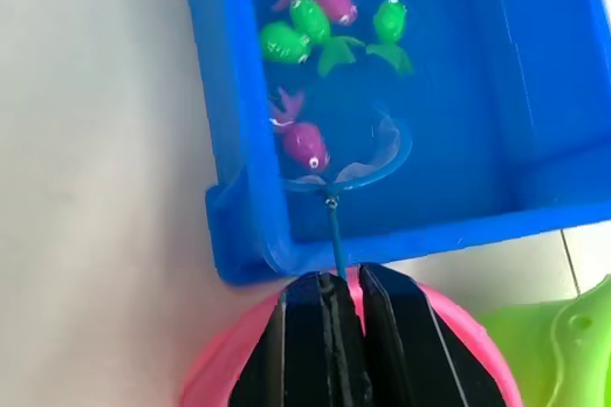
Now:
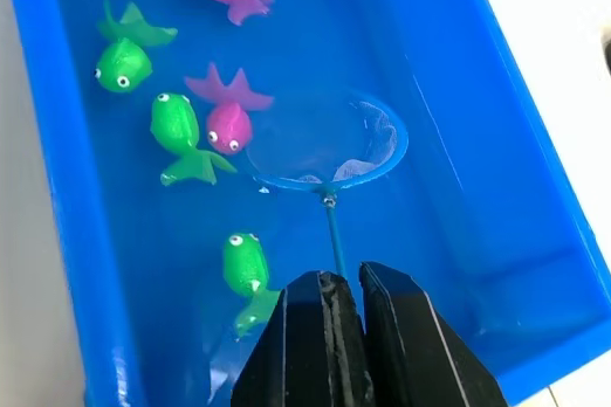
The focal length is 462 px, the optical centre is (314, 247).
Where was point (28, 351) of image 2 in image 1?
[158, 175]
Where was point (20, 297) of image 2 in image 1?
[152, 133]
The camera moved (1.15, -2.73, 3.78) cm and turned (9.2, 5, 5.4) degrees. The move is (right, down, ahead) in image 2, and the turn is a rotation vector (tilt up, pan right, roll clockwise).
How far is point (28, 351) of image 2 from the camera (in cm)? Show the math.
Same point in image 1: (158, 175)
Lens distortion: small
With the camera's turn undone = (158, 175) rotated by (-9.2, -5, -5.4) degrees = (111, 266)
Parallax in y = 266 − 351 = -85 px
Pixels from centre = 266 − 247 = 19 px
Depth = (focal length × move down − pixels from centre × move ahead) / parallax = (462 × (-2.73) − 19 × 3.78) / (-85) = (-1261.26 − 71.82) / (-85) = -1333.08 / (-85) = 15.7 cm
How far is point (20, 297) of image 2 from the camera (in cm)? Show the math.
Same point in image 1: (152, 133)
Lens distortion: small
With the camera's turn undone = (152, 133) rotated by (-9.2, -5, -5.4) degrees = (103, 224)
Parallax in x = 103 − 20 = 83 px
Pixels from centre = 103 − 314 = -211 px
Depth = (focal length × move right − pixels from centre × move ahead) / parallax = (462 × 1.15 − (-211) × 3.78) / 83 = (531.3 − (-797.58)) / 83 = 1328.88 / 83 = 16.0 cm
